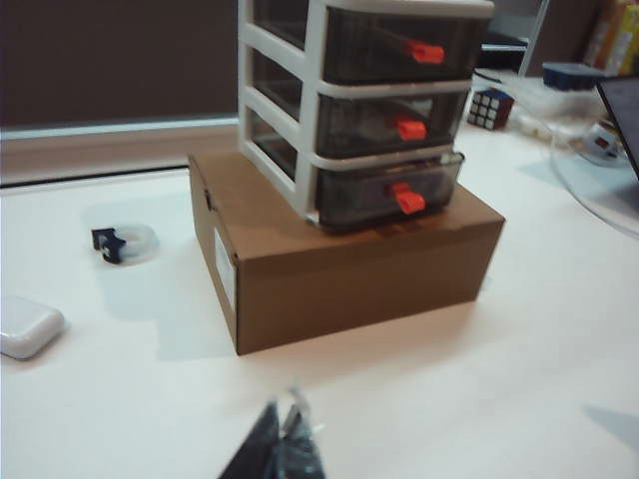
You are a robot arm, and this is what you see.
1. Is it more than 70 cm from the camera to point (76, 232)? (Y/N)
N
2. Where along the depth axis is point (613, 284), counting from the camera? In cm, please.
approx. 48.9 cm
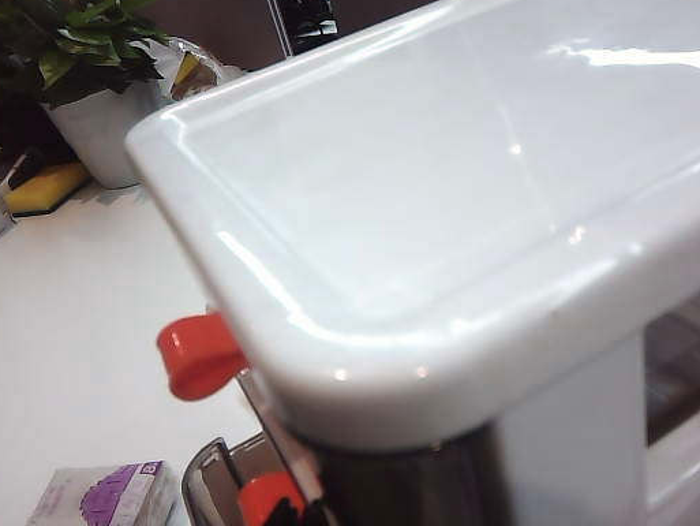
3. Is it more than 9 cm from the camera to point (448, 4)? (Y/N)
Y
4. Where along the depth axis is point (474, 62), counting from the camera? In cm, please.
approx. 13.8 cm
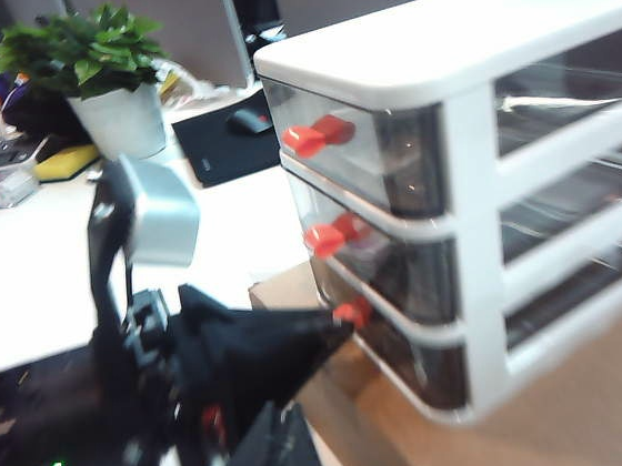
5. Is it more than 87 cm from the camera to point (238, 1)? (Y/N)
Y
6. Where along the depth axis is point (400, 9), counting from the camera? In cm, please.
approx. 27.2 cm
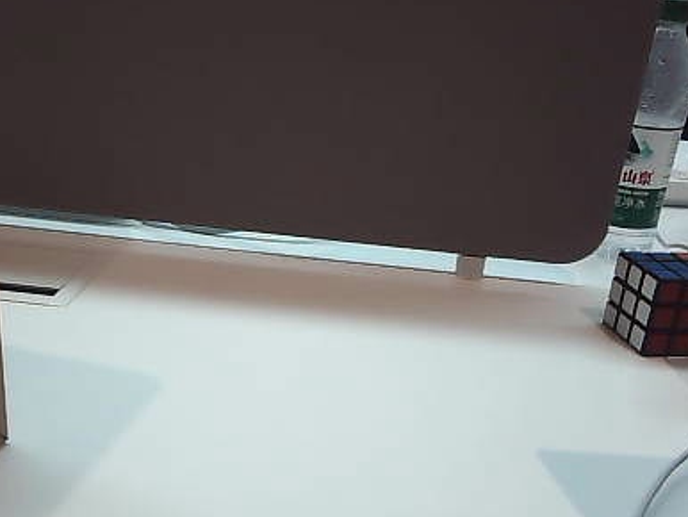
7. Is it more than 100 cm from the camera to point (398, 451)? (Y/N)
N
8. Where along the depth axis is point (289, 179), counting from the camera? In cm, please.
approx. 65.9 cm
